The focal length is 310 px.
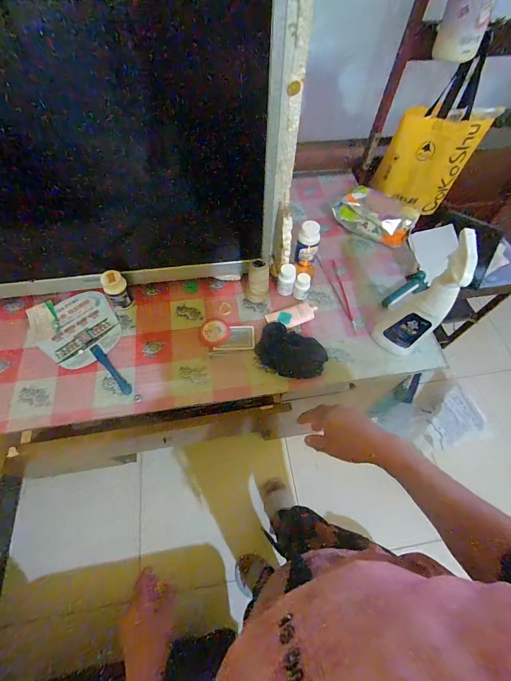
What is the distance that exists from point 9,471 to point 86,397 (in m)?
0.94

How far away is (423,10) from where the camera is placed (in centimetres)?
64.0

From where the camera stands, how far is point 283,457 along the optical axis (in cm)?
132.4

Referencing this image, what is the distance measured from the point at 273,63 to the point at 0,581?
5.316ft

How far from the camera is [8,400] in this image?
1.920ft

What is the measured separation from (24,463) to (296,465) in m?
1.08

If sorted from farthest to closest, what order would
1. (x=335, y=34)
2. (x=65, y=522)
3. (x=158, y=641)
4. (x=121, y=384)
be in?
(x=65, y=522) > (x=158, y=641) > (x=335, y=34) > (x=121, y=384)

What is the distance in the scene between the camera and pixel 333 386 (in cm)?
61.5

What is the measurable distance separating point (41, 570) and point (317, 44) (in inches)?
74.46

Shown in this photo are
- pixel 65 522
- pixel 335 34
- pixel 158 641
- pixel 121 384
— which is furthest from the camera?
pixel 65 522

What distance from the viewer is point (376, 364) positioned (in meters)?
0.64

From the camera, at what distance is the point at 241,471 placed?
131.2 cm

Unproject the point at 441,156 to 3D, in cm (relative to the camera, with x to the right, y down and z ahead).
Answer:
(53.2, -52.9, 88.8)

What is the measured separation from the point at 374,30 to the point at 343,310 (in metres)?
0.68

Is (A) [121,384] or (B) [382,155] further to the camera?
(B) [382,155]

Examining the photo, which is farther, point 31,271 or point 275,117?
point 31,271

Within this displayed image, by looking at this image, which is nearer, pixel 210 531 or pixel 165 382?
pixel 165 382

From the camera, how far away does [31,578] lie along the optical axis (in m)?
1.11

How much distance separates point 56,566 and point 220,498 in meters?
0.62

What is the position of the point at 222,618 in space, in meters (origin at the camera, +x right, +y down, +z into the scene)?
(-0.116, 0.970, 1.080)

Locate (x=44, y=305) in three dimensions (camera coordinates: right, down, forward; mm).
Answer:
(-466, -78, 684)

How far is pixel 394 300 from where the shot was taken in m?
0.72

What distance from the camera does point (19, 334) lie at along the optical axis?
64.7 centimetres
